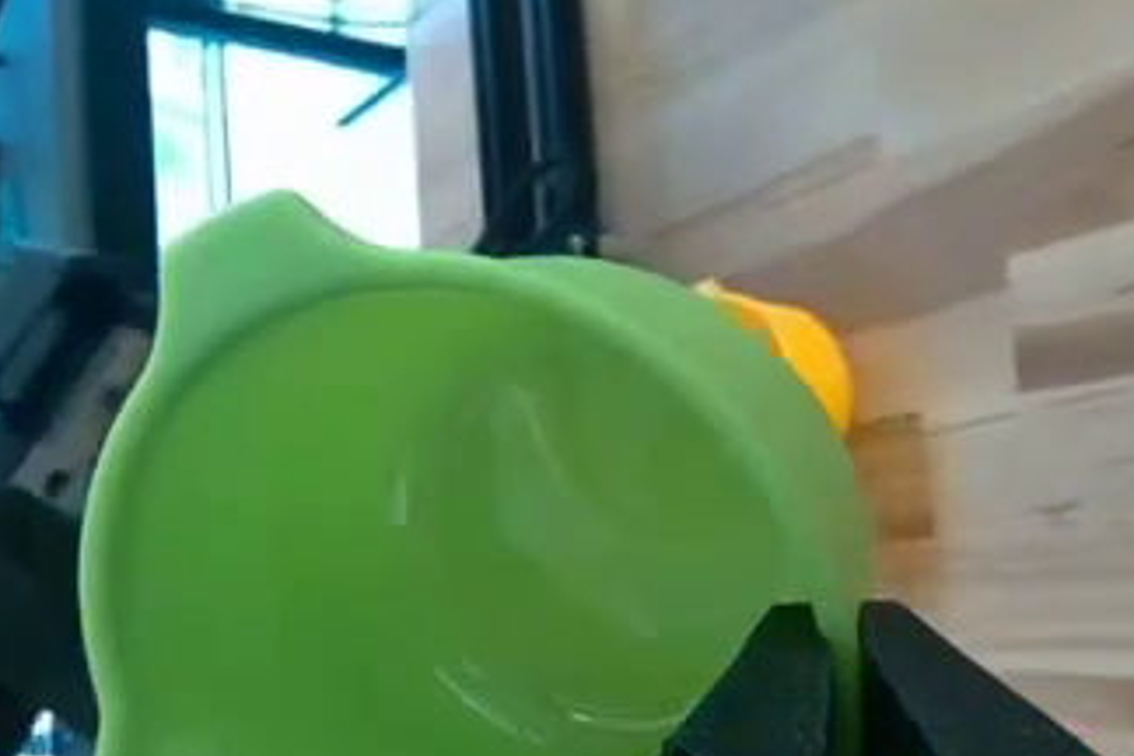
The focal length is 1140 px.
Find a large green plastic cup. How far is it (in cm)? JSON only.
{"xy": [477, 477], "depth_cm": 14.3}
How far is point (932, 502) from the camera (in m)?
0.390
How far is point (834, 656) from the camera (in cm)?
9.5
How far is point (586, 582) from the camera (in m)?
0.145
